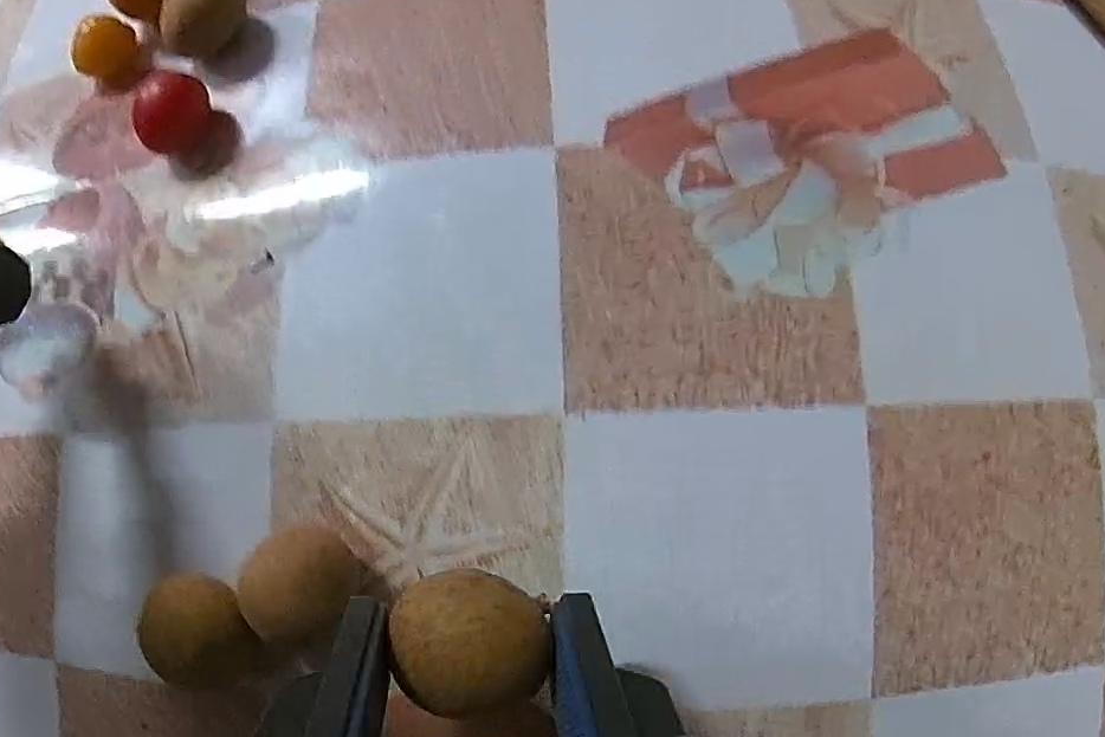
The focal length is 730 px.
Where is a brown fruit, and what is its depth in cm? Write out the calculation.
Position in the image: (466, 635)
Edges: (463, 570), (477, 713)
Span in the image = sqrt((477 - 463)**2 + (713 - 570)**2) = 144 px
Real span ~ 2.3 cm
Depth = focal length * real span / span in the image = 730 * 2.3 / 144 = 11.7 cm
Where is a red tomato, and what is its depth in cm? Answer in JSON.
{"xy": [170, 107], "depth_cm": 16.8}
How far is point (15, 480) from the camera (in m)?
0.179
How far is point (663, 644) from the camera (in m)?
0.141
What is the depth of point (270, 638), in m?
0.141
